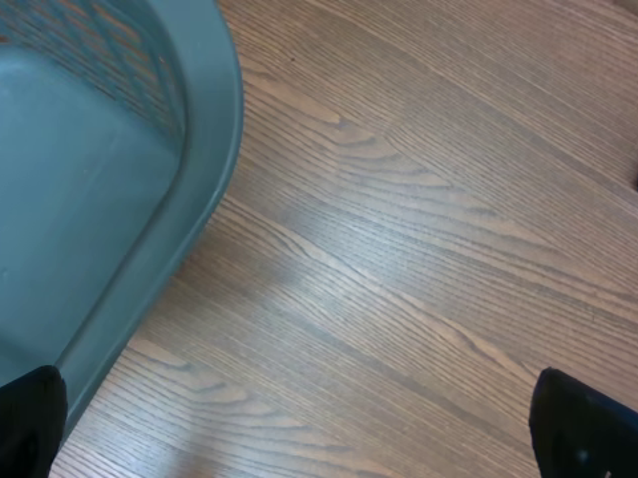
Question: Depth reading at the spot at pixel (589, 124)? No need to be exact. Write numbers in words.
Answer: eighteen inches

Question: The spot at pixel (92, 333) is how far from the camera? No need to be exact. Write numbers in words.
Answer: six inches

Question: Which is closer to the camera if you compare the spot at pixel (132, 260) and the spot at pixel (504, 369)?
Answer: the spot at pixel (132, 260)

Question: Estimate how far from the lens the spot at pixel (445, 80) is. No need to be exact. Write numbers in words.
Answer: seventeen inches

